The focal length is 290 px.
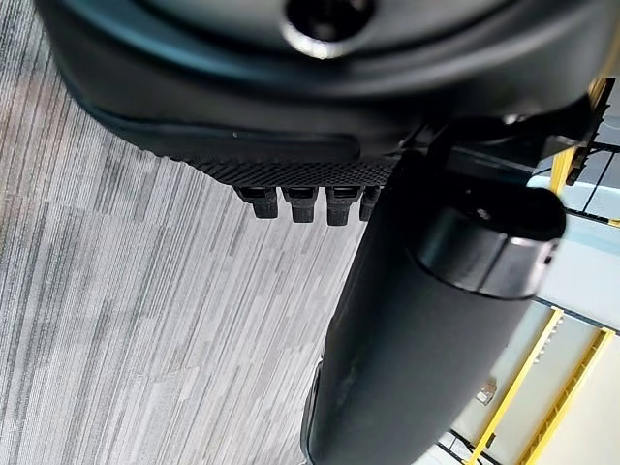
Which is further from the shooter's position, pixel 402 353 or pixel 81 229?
pixel 81 229

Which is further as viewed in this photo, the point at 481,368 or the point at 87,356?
the point at 87,356

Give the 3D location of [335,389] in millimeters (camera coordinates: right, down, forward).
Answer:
(2, 37, 75)

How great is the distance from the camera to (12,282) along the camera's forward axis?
0.53m

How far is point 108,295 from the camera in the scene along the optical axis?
66.5 cm

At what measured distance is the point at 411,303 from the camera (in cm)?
5.8

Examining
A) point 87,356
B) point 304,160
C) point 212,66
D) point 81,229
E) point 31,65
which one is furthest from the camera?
point 87,356

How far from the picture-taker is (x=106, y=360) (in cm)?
72.3

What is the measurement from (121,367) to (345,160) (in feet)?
3.11

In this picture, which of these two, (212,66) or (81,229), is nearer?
(212,66)

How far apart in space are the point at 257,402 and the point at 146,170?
1.19 metres

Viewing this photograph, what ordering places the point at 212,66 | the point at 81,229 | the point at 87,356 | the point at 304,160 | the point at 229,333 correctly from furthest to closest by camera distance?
the point at 229,333, the point at 87,356, the point at 81,229, the point at 304,160, the point at 212,66

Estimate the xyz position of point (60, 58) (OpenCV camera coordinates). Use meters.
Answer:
(-0.042, -0.029, 0.045)

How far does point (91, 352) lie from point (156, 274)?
225 millimetres

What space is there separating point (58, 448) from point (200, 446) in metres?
0.58

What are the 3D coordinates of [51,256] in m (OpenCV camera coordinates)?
(-0.530, 0.020, 0.556)

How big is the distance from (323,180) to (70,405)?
37.52 inches

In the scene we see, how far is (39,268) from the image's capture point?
21.62 inches

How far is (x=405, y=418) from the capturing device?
0.07 metres

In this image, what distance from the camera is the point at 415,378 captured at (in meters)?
0.06

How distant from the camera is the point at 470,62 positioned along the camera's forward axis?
0.04 metres

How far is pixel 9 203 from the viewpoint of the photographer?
48.2 centimetres

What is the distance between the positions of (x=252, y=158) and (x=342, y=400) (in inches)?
2.45
